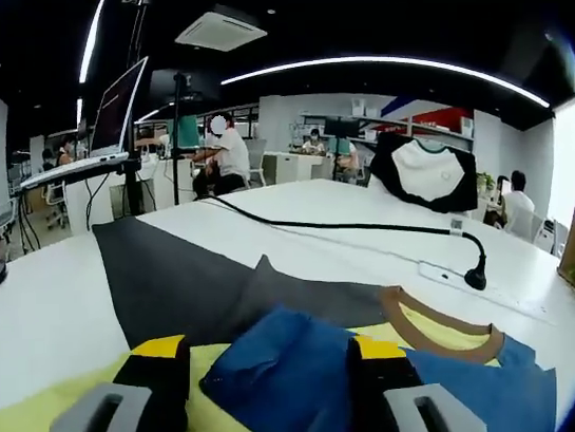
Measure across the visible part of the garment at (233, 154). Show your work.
Actual span ≈ 29.5 cm
Edge pixels: (217, 154), (248, 154)
Span in the image = 248 - 217 = 31 px
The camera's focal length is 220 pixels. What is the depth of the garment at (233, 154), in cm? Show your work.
Depth = focal length × actual span / span in the image = 220 × 29.5 / 31 = 209.4 cm
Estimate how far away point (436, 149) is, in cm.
67.6
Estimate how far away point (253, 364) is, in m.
0.114
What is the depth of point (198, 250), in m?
0.260
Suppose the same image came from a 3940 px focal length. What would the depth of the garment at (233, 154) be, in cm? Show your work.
Depth = focal length × actual span / span in the image = 3940 × 29.5 / 31 = 3749.4 cm
